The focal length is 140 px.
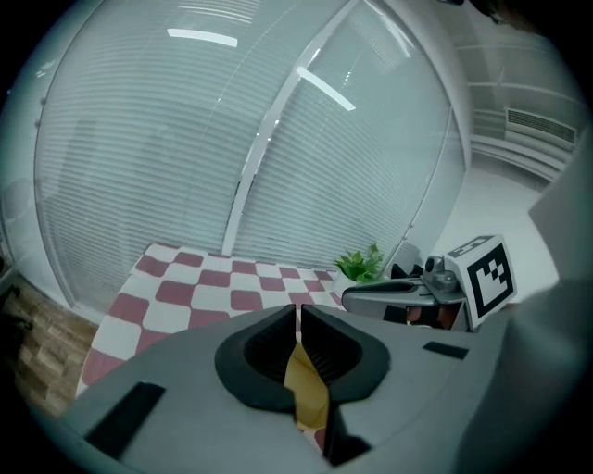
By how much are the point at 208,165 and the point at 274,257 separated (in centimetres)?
41.9

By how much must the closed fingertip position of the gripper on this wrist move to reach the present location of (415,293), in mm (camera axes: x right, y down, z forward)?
(117, 8, 5)

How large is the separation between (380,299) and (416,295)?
1.53 inches

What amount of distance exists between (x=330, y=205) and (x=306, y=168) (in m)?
0.182

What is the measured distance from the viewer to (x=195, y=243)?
429mm

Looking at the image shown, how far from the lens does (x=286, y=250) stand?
1.925 ft

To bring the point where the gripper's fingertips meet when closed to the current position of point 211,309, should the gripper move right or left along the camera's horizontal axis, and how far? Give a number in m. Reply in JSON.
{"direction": "left", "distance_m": 0.200}

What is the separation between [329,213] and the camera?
1.914ft

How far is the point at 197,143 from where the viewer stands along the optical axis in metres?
0.310

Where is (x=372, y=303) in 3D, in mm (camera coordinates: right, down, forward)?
(81, 72, 130)

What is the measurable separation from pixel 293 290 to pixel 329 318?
0.389 m

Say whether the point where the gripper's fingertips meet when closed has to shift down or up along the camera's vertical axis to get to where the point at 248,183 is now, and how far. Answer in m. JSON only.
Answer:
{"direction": "up", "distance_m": 0.212}

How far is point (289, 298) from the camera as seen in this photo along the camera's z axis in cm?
40.4

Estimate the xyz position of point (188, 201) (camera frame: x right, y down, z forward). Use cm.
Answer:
(-34.3, -11.0, 36.9)

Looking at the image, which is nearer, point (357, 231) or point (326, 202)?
point (326, 202)

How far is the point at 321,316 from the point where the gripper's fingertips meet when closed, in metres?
0.025

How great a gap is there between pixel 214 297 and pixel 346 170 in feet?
2.044

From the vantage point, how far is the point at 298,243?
593 mm

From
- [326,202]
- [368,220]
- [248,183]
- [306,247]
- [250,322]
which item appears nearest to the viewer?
[250,322]

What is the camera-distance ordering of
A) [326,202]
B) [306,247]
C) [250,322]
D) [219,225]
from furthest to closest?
[306,247] > [326,202] > [219,225] > [250,322]

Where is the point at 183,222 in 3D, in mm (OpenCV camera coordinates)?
(-376, -45, 388)

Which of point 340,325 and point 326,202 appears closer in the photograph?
point 340,325

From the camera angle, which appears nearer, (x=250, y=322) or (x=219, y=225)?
(x=250, y=322)

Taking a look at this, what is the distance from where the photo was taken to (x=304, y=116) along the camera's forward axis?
379 mm

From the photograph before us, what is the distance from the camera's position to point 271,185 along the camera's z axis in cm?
45.4

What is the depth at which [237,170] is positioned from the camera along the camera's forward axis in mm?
390

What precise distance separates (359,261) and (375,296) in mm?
419
